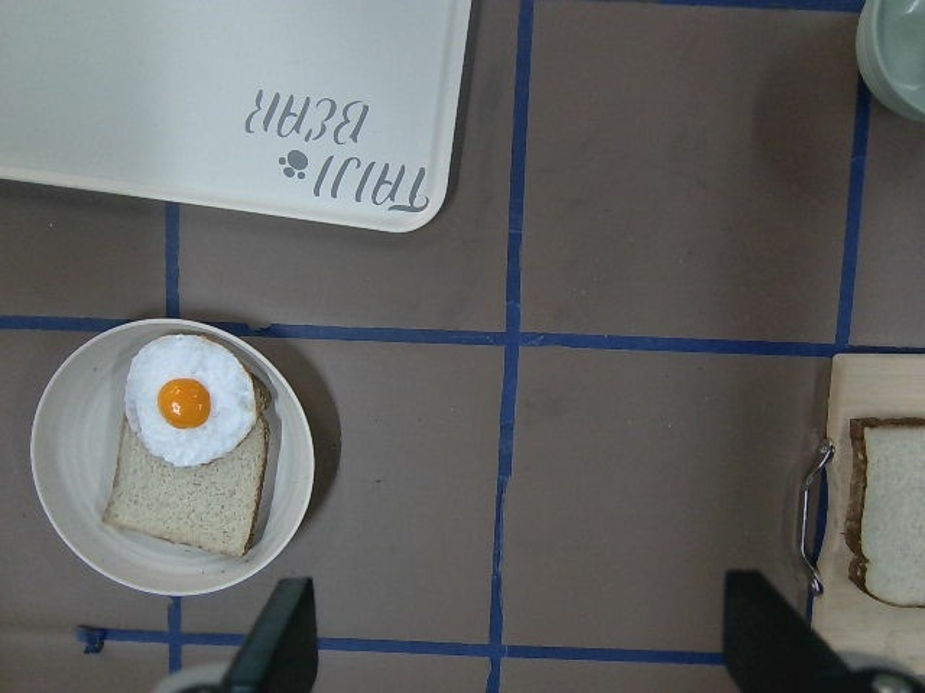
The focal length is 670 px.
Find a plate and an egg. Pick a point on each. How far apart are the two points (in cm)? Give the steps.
Plate: pixel (78, 415), depth ≈ 48.3 cm
Egg: pixel (191, 407), depth ≈ 46.1 cm
Gap in the image plane ≈ 9.1 cm
Depth gap = 48.3 - 46.1 = 2.2 cm
Straight-line distance = √(gap in the image plane² + depth gap²) = √(9.1² + 2.2²) = 9.4 cm
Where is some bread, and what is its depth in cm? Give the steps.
Location: (885, 520)
Edge pixels: (884, 419), (884, 602)
Span in the image = 602 - 419 = 183 px
True span ≈ 13.2 cm
Distance from the camera = focal length × true span / span in the image = 670 × 13.2 / 183 = 48.3 cm
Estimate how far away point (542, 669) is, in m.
0.512
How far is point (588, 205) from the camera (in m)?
0.474
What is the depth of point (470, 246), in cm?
47.7
